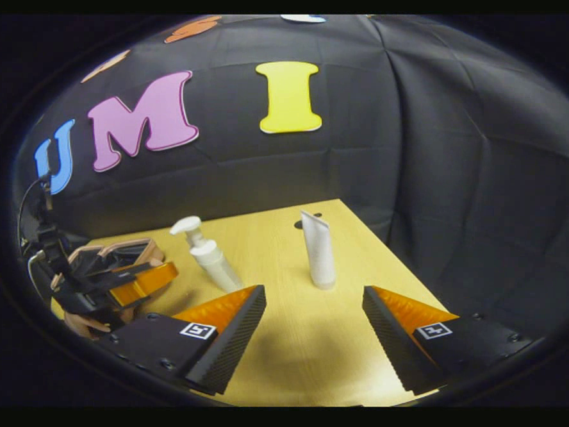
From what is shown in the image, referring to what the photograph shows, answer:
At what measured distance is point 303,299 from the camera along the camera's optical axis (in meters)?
0.274

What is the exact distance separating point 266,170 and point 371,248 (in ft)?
1.180

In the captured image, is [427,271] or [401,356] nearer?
[401,356]

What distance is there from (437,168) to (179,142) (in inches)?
29.73

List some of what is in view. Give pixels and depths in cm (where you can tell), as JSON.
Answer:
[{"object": "suitcase", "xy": [123, 252]}, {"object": "pump bottle", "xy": [207, 252], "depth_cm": 25.4}, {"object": "tube", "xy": [319, 249], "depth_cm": 24.2}]

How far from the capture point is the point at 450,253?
46.8cm

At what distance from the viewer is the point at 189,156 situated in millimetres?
465

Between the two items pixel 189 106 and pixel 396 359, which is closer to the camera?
pixel 396 359

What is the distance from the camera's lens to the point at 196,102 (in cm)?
36.8

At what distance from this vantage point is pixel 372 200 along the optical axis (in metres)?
0.636

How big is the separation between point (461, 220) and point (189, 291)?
0.757 metres

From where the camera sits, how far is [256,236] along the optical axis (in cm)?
47.1

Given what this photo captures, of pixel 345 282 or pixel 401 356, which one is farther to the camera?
pixel 345 282

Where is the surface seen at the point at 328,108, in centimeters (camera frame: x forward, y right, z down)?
(43.8, 10.5, -32.5)

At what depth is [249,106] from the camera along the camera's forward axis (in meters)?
0.410

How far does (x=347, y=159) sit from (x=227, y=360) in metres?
0.586

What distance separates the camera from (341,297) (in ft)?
0.863

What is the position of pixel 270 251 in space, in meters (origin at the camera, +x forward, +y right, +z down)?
(0.407, -0.030, 0.091)
